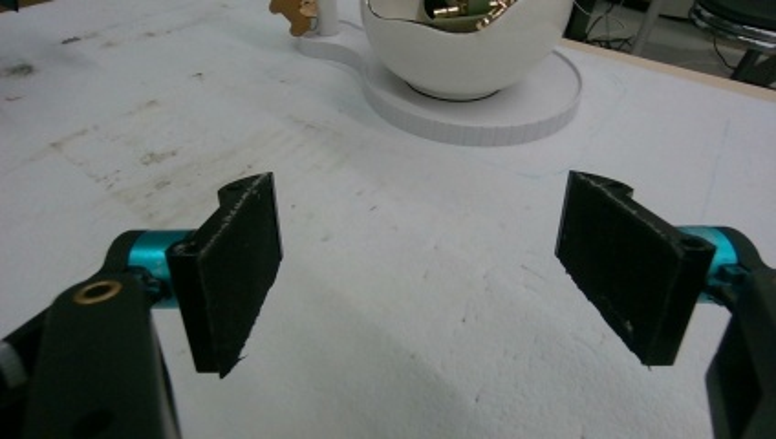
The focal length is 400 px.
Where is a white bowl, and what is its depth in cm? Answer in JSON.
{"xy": [456, 66], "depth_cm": 23.2}
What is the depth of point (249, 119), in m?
0.282
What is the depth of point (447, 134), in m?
0.259
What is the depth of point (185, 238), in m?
0.077
